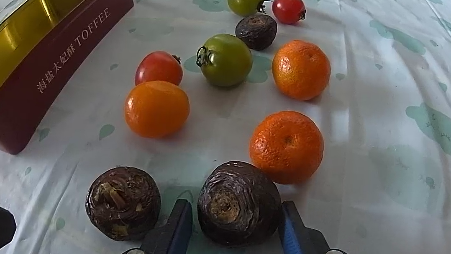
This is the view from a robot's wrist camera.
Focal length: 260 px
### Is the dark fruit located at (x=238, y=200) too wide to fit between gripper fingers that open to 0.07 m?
No

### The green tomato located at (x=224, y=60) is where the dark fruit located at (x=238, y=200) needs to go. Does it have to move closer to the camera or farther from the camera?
farther

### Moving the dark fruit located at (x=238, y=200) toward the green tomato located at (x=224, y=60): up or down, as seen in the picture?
up

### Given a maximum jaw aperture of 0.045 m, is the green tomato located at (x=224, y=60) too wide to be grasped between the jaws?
No

